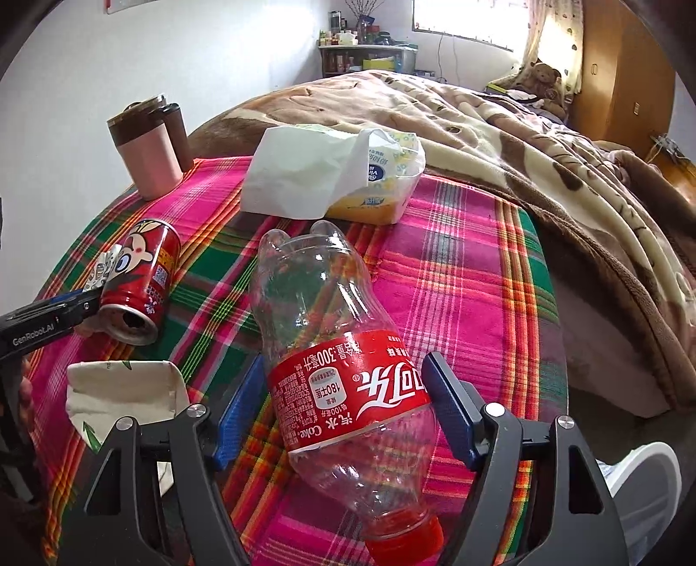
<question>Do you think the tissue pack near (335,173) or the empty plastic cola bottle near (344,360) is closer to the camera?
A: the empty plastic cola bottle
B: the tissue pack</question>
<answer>A</answer>
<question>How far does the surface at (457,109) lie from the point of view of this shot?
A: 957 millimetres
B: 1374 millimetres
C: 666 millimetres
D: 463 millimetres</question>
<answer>C</answer>
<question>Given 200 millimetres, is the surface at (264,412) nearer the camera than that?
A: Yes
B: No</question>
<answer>A</answer>
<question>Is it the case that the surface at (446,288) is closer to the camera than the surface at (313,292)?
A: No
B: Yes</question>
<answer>A</answer>
